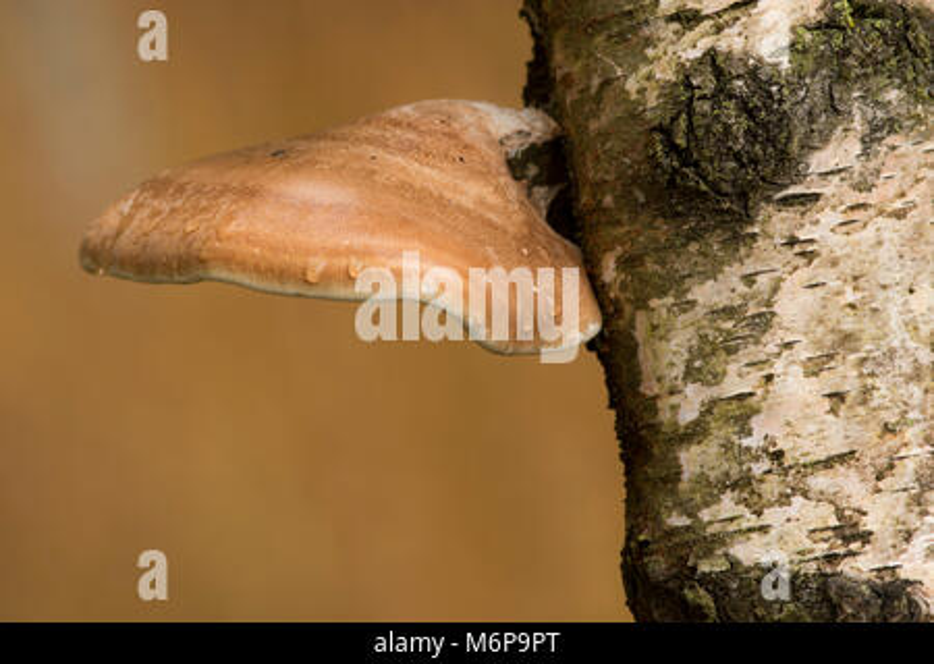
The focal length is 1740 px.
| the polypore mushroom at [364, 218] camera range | 45.2 centimetres |
